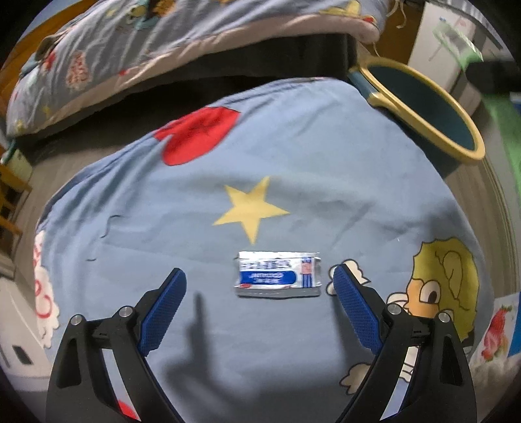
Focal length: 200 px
What's the span of the small foil wrapper located at (266, 273) along its longest direction? Report lengths in mm. Answer in a sentence. -> At full length, the small foil wrapper located at (266, 273) measures close to 53 millimetres.
Say the depth of the cartoon-print cloth located at (290, 165). Report lengths in mm. Answer in a sentence. -> The scene depth at the cartoon-print cloth located at (290, 165) is 167 millimetres.
Along the viewing direction, how far away is the small foil wrapper located at (266, 273)? Report lengths in mm. Answer in a sentence. -> In camera coordinates, the small foil wrapper located at (266, 273) has a depth of 125 millimetres.
